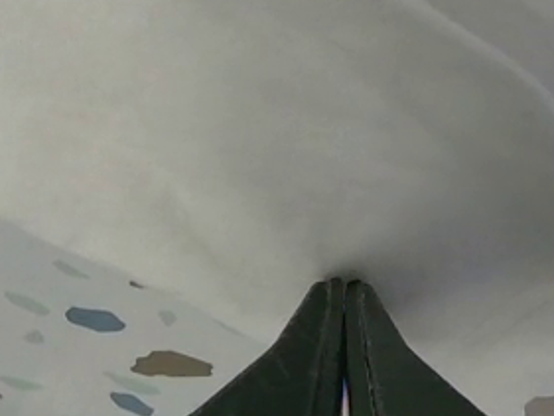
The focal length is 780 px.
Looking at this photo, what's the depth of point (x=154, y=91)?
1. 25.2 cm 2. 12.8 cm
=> 2.
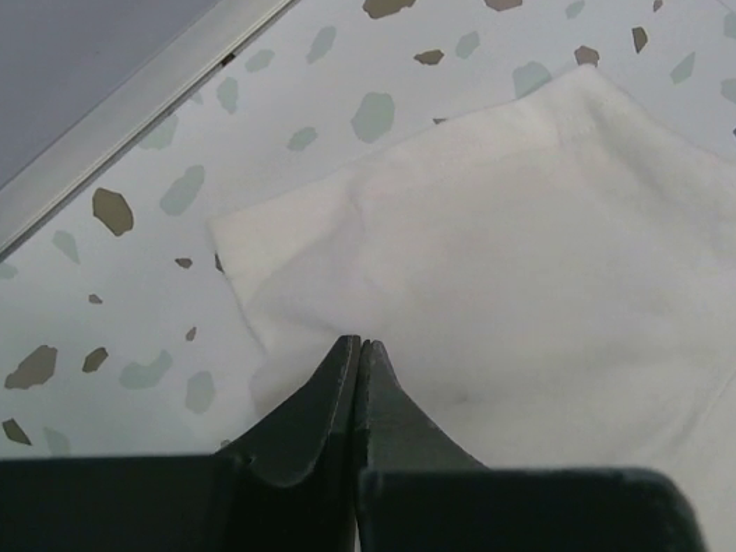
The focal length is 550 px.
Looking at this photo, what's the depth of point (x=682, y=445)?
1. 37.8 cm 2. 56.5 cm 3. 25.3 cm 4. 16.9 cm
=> 4.
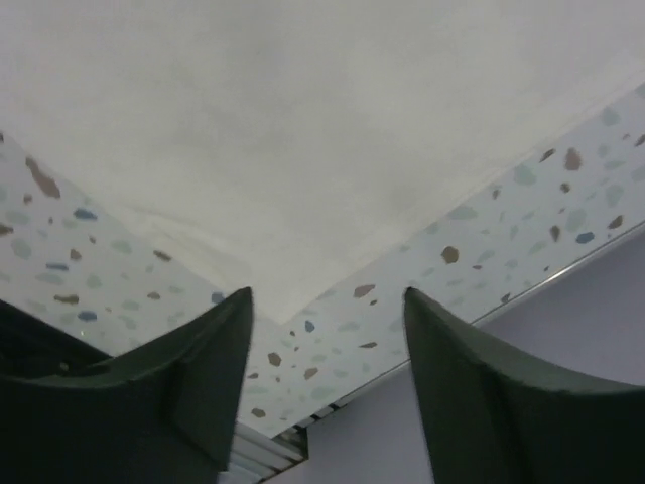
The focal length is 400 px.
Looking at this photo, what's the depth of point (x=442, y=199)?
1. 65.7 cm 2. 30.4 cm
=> 2.
